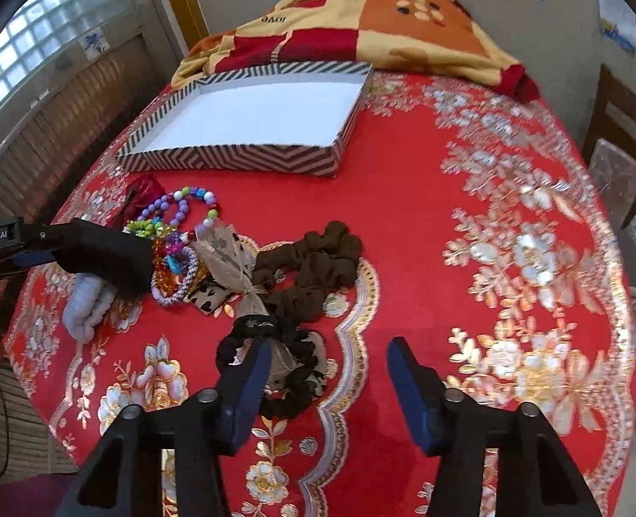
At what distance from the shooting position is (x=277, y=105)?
1.091 ft

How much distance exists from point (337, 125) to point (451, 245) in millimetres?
189

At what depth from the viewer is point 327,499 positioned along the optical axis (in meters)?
0.115

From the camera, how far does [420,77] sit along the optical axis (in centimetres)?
35.0

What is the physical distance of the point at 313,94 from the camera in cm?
33.6

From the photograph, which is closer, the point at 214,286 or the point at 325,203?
the point at 214,286

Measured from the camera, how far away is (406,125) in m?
0.277

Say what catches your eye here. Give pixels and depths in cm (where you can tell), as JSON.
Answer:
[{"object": "bench", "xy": [408, 227], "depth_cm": 20.4}, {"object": "striped box", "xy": [233, 158], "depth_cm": 24.9}, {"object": "black scrunchie", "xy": [274, 366]}]

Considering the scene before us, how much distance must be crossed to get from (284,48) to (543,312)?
522 millimetres

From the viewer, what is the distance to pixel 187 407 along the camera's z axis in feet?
0.212

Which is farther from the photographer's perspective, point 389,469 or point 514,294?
point 514,294

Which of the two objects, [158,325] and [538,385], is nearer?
[538,385]

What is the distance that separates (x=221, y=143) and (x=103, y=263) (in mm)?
201

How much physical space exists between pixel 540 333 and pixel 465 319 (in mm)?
68

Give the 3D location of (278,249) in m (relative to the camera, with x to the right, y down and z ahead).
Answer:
(-0.027, -0.007, 0.186)

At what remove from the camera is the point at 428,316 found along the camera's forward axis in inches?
6.55

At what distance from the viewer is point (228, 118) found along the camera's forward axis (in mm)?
335

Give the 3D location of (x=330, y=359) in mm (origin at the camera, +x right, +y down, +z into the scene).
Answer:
(8, 64, 162)
